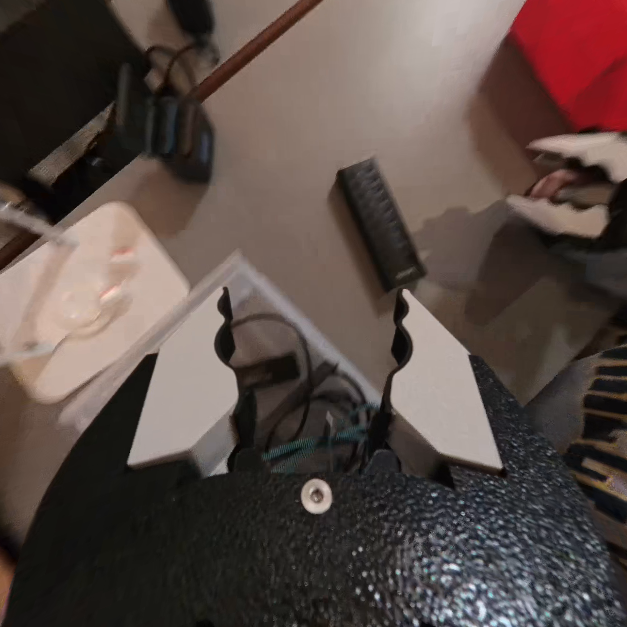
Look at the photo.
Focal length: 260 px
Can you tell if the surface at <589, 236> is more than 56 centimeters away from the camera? No
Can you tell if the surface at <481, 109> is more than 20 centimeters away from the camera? Yes
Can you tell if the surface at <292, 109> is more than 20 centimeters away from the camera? Yes
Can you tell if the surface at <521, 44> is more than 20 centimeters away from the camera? Yes
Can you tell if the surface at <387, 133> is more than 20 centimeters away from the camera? Yes
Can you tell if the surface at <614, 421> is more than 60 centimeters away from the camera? No
